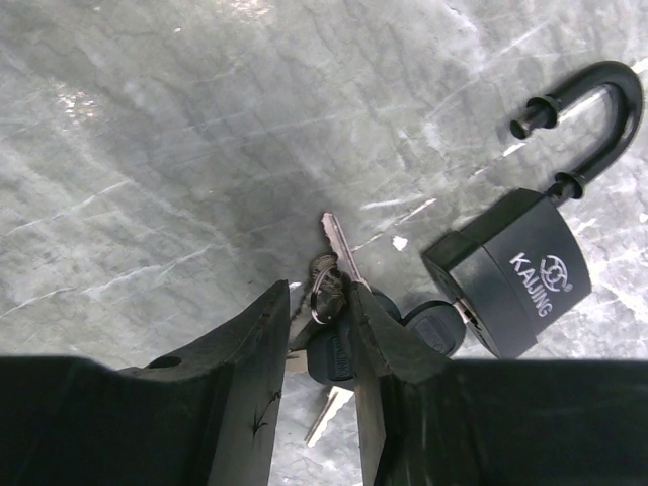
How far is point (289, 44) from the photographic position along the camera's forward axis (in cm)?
12.1

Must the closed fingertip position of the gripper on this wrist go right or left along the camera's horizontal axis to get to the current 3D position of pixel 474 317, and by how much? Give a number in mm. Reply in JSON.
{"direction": "right", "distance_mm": 61}

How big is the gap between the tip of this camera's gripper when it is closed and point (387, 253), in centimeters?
3.3

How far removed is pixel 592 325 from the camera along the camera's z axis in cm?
20.7

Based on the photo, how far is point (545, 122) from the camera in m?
0.14

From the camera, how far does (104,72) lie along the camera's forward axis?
113 mm

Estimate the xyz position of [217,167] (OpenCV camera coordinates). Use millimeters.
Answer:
(-38, -24, 131)

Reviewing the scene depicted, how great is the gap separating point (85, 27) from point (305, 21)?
0.06m

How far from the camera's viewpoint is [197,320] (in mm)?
153

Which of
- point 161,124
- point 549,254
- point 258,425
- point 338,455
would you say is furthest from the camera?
point 338,455

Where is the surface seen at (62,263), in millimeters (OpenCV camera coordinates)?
(-90, 8, 132)

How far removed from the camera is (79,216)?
12.8 cm

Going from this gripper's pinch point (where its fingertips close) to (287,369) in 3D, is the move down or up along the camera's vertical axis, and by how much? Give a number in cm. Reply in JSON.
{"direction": "down", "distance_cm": 3.5}

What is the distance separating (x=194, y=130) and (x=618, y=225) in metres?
0.19

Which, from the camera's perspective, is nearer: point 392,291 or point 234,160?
point 234,160

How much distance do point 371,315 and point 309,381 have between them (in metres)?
0.09

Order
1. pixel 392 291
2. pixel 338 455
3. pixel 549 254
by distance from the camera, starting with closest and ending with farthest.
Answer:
pixel 549 254, pixel 392 291, pixel 338 455

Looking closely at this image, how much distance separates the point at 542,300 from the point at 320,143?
0.10 m

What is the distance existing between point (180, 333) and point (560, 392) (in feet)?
0.48

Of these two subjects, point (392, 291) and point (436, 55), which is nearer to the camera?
point (436, 55)

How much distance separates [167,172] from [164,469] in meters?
0.10

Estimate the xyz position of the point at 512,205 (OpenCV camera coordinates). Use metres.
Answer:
(0.069, -0.014, 0.151)

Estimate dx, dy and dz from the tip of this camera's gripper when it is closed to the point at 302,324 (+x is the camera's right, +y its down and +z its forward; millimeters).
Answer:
(-7, 16, 15)

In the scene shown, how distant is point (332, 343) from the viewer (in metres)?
0.16

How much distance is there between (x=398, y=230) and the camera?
0.515 feet

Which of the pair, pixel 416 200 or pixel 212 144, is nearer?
pixel 212 144

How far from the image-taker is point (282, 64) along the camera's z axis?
124 mm
